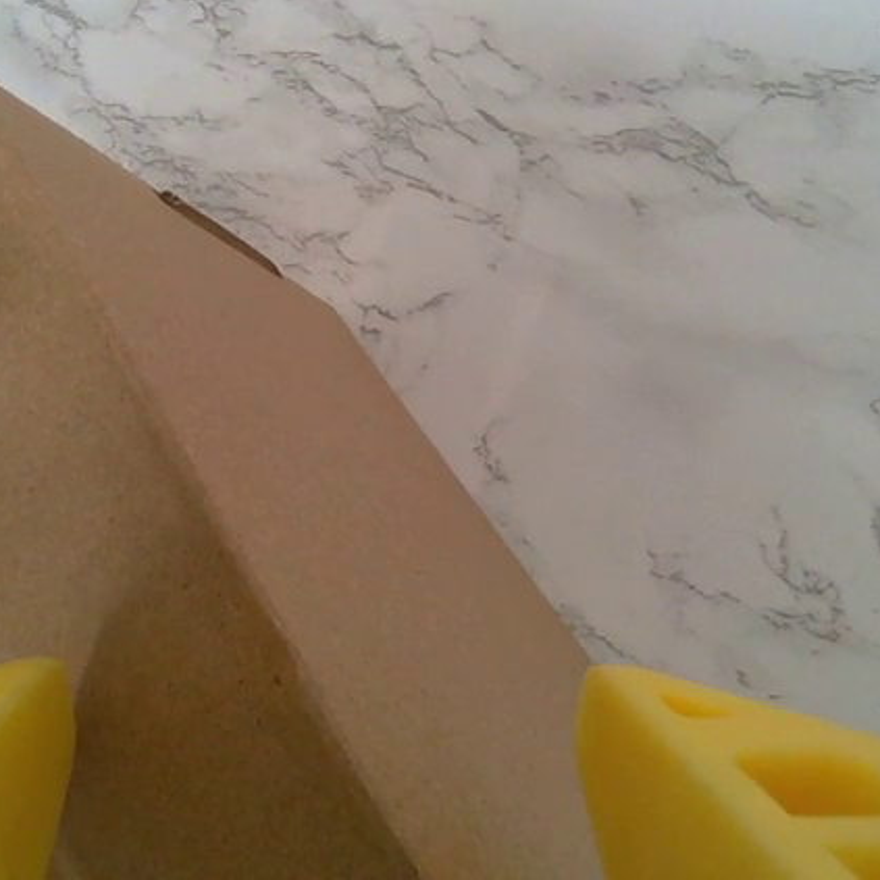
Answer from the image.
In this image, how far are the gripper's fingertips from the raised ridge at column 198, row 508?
Approximately 1.0 in.
